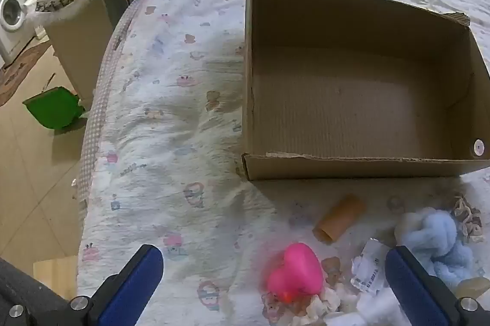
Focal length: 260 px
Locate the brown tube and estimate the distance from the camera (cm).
(x=339, y=218), 24 cm
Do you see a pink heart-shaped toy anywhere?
Yes.
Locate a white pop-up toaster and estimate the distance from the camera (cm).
Not found.
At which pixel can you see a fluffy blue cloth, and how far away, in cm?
(x=440, y=242), 18 cm
